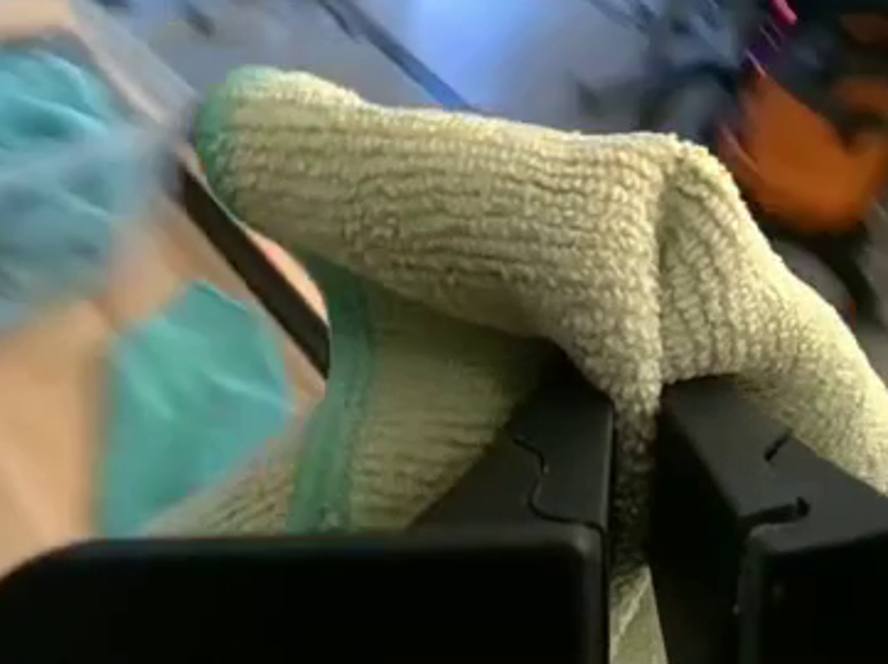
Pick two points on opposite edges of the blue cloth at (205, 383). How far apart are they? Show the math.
Actual size: about 13.1 cm
Endpoints: (102, 458), (275, 333)
Size in pixels = sqrt((275 - 102)^2 + (458 - 333)^2) = 213 px
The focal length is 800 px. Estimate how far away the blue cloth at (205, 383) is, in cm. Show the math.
Depth = focal length * actual size / size in pixels = 800 * 13.1 / 213 = 49.2 cm
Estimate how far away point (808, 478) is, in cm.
6.6
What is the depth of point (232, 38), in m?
2.368
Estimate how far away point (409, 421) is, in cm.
10.1
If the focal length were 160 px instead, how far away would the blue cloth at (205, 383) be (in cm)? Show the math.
Depth = focal length * actual size / size in pixels = 160 * 13.1 / 213 = 9.8 cm
